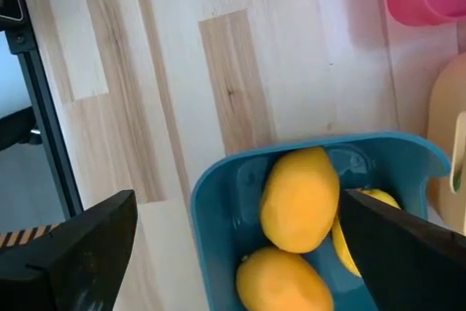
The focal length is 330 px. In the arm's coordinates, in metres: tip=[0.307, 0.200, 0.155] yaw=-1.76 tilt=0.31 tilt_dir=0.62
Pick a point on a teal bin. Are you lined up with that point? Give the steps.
Teal bin: pixel (389, 162)
Where the gripper would land: (266, 145)
Gap right in the image ≈ 0.085 m
Gap up in the image ≈ -0.007 m
Image right, in the arm's axes = (cos(yaw), sin(yaw)) = (cos(-1.76), sin(-1.76)) = (-0.188, -0.982)
Image up, in the arm's axes = (-sin(yaw), cos(yaw)) = (0.982, -0.188)
Move = gap right × image right + gap up × image up = 0.085 × (-0.188, -0.982) + (-0.007) × (0.982, -0.188) = (-0.023, -0.082) m
New position = tip + move = (0.307, 0.200) + (-0.023, -0.082) = (0.284, 0.118) m
Length of the move = √((-0.023)² + (-0.082)²) = 0.085 m
Lined up (within 0.02 m)? 0.085 ≥ 0.02, so no
